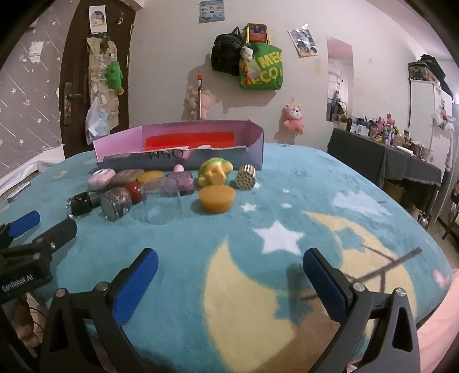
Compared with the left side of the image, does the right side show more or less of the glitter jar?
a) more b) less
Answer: b)
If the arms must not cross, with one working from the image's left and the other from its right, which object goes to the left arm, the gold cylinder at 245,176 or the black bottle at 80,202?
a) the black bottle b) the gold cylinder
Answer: a)
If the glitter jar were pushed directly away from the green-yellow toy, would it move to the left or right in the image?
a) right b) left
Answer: b)
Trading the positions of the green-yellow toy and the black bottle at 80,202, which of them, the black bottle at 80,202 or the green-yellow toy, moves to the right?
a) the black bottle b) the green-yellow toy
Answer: a)
